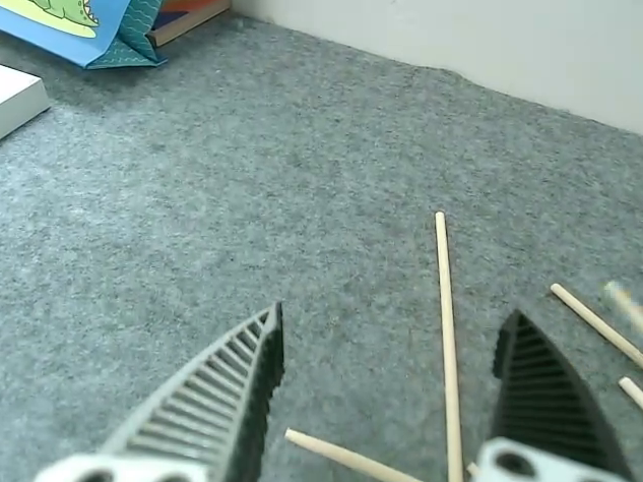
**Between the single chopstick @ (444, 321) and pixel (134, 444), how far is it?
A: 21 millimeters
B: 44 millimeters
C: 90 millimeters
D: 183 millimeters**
D

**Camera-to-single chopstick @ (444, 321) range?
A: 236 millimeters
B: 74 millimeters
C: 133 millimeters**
A

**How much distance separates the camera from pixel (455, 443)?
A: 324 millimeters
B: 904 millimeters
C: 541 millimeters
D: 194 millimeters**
D

